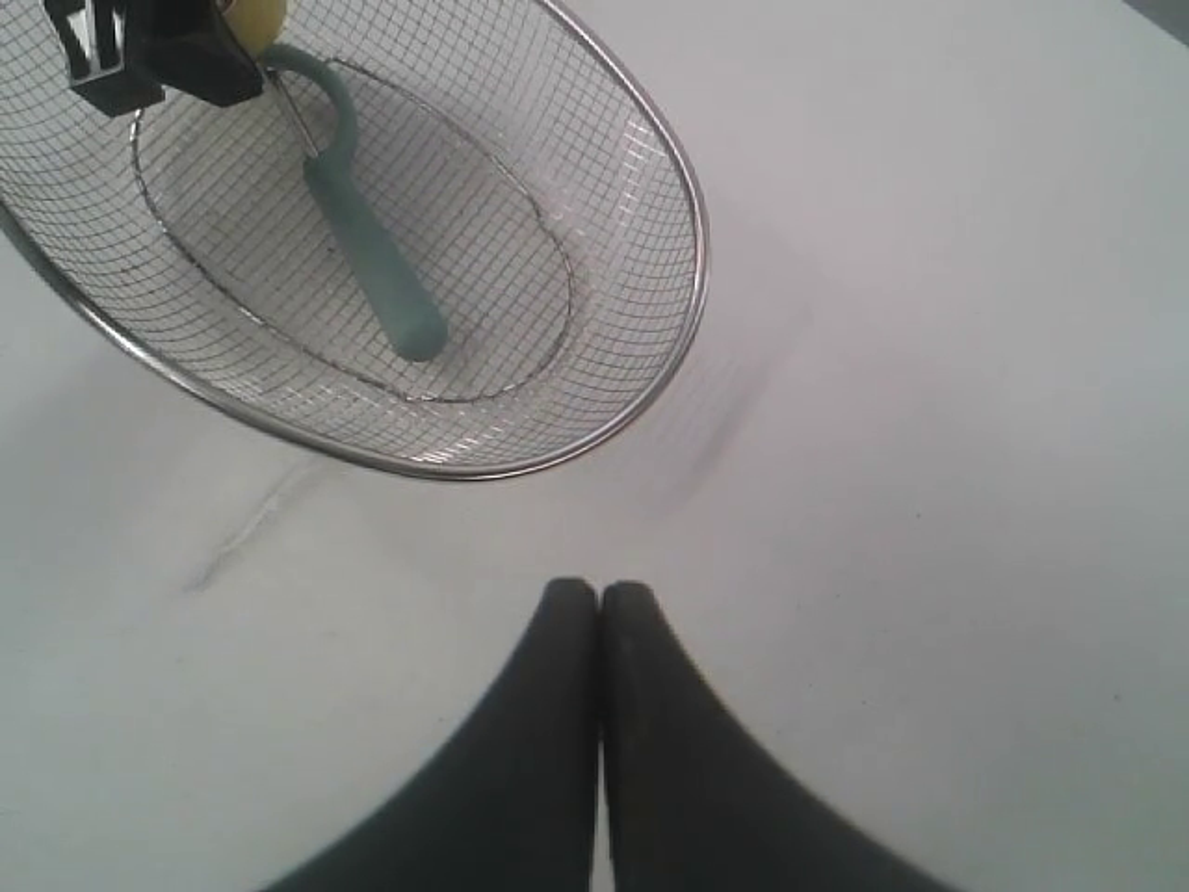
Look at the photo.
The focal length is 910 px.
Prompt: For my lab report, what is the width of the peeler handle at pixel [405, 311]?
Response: 0.8 inches

